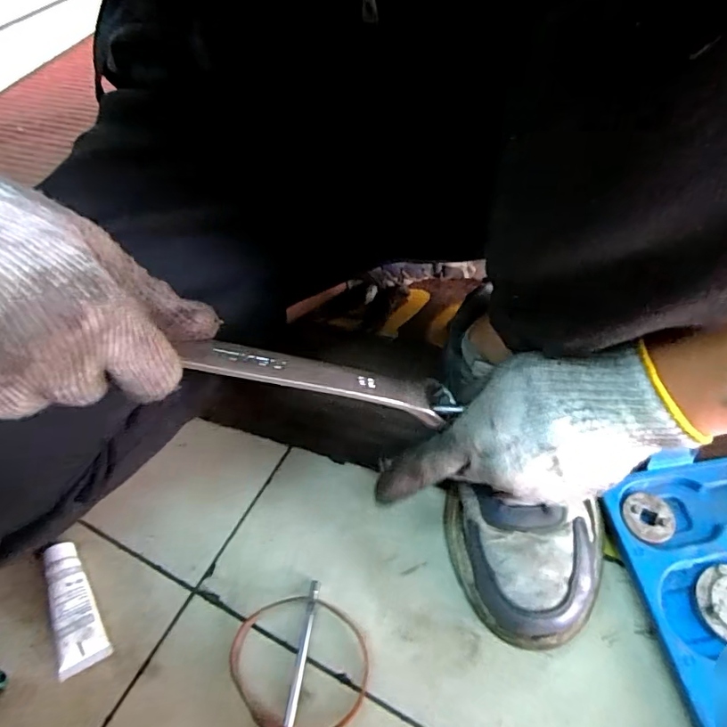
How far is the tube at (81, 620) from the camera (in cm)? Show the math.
Opposite edges: (68, 542), (86, 669)
Real span: about 8.9 cm
Apparent span = sqrt((86 - 68)^2 + (669 - 542)^2) = 128 px
Focal length: about 510 px
Depth = focal length * real span / apparent span = 510 * 8.9 / 128 = 35.5 cm
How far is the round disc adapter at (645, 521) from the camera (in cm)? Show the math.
Opposite edges: (622, 518), (676, 518)
Real span: about 3.8 cm
Apparent span = 676 - 622 = 54 px
Depth = focal length * real span / apparent span = 510 * 3.8 / 54 = 35.9 cm
